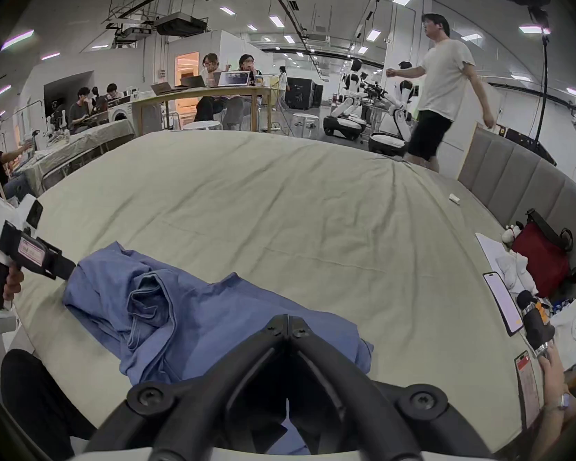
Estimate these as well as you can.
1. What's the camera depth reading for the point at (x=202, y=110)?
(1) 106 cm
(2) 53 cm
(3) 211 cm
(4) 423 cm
(3)
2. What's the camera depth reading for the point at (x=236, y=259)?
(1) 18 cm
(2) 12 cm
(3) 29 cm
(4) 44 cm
(3)
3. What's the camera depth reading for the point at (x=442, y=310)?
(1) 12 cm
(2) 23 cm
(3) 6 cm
(2)
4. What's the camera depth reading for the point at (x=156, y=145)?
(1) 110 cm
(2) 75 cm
(2)
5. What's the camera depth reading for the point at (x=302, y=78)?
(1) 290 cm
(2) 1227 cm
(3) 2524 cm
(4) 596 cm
(4)
